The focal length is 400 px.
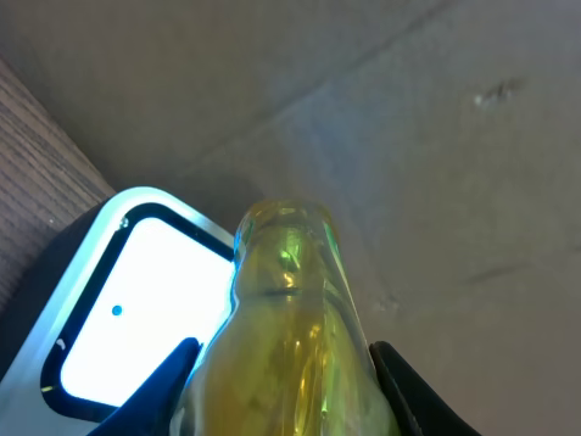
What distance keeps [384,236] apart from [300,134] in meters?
0.08

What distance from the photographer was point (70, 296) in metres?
0.14

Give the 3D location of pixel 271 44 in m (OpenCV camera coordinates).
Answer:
(-0.010, -0.085, 0.193)

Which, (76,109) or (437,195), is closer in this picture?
(437,195)

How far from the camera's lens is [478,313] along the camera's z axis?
0.783 ft

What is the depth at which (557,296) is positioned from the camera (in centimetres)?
21.6

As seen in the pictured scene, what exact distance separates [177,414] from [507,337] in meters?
0.23

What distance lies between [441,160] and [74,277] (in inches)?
6.70

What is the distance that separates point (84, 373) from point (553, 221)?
219 mm

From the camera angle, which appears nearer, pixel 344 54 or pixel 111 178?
pixel 344 54

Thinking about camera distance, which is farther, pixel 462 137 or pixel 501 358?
pixel 501 358

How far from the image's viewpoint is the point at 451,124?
0.612 ft

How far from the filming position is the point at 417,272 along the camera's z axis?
23.6 centimetres

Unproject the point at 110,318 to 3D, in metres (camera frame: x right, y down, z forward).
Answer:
(-0.067, 0.037, 0.148)

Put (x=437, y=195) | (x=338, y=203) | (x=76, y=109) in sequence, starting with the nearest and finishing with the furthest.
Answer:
(x=437, y=195) < (x=338, y=203) < (x=76, y=109)

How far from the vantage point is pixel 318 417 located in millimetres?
77

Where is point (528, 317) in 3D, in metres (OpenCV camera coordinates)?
(0.141, 0.059, 0.229)

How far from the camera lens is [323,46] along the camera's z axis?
186 mm

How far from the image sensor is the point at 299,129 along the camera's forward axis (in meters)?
0.21

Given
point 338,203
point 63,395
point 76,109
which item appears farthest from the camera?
point 76,109

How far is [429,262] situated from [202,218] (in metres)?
0.13

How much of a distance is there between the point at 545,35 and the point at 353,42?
7.9 cm

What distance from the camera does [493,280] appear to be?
223 millimetres
